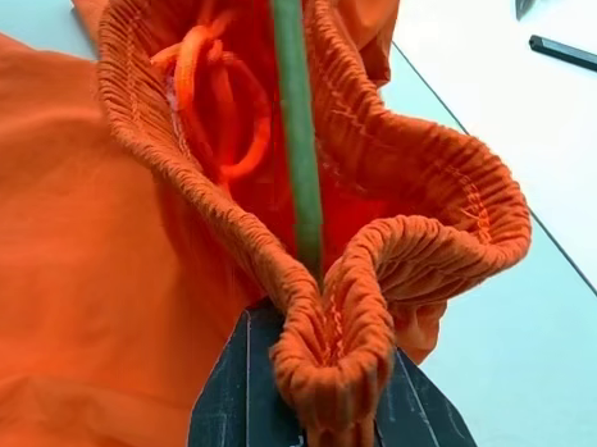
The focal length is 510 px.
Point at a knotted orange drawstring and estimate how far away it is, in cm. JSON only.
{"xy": [185, 55], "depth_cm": 11.5}
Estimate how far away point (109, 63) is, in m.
0.115
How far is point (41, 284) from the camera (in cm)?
21.1
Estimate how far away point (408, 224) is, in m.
0.071
